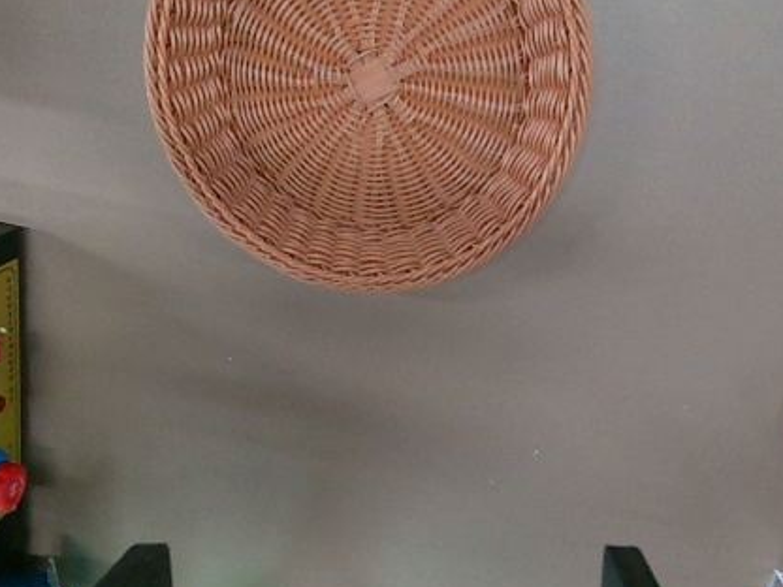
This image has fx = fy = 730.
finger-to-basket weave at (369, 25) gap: 431mm.
